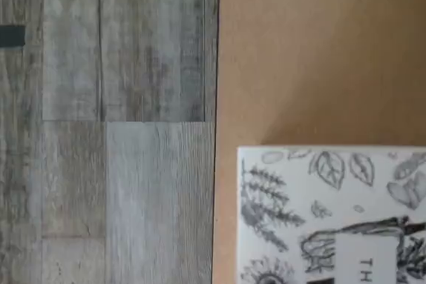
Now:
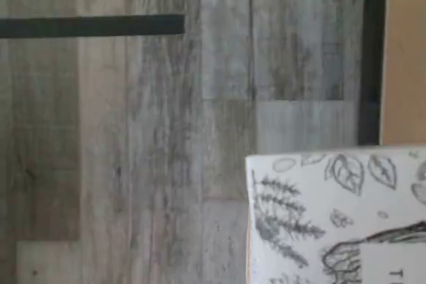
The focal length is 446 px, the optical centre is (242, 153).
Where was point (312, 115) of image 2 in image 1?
[169, 138]
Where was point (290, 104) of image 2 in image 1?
[144, 125]
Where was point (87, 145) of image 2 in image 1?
out of view
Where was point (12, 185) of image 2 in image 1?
out of view
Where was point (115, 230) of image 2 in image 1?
out of view
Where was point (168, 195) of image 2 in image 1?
[3, 231]
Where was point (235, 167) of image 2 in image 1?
[81, 199]
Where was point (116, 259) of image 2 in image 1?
out of view
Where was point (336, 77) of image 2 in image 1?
[196, 95]
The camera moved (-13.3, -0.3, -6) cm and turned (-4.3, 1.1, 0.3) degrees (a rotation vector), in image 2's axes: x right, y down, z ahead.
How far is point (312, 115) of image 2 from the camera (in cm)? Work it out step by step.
Match in image 1: (169, 138)
Lens distortion: small
Corrected for the turn = (169, 138) rotated by (4.3, -1.1, -0.3) degrees = (160, 105)
Shift in x = 160 − 312 = -152 px
Pixels from centre = 160 − 242 = -82 px
Depth = (focal length × move right − pixels from centre × move ahead) ÷ shift = (446 × (-13.3) − (-82) × (-6)) ÷ (-152) = (-5931.8 − 492) ÷ (-152) = -6423.8 ÷ (-152) = 42.3 cm
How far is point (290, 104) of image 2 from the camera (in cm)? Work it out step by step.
Match in image 1: (144, 125)
Lens distortion: small
Corrected for the turn = (144, 125) rotated by (4.3, -1.1, -0.3) degrees = (134, 92)
Shift in x = 134 − 290 = -156 px
Pixels from centre = 134 − 242 = -108 px
Depth = (focal length × move right − pixels from centre × move ahead) ÷ shift = (446 × (-13.3) − (-108) × (-6)) ÷ (-156) = (-5931.8 − 648) ÷ (-156) = -6579.8 ÷ (-156) = 42.2 cm
